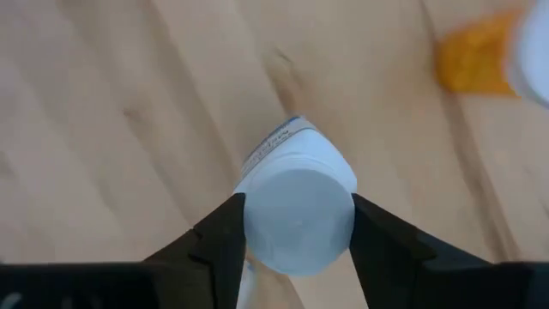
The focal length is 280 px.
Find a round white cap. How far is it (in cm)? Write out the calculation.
Position in the image: (300, 205)
Edges: (298, 168), (298, 275)
Span in pixels = 275 - 168 = 107 px
Real span ≈ 3.7 cm
Distance = focal length * real span / span in pixels = 280 * 3.7 / 107 = 9.7 cm
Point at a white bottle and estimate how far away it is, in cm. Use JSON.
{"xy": [298, 183], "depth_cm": 8.9}
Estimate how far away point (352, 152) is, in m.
0.17
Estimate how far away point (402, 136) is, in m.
0.17
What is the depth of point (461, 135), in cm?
16.4
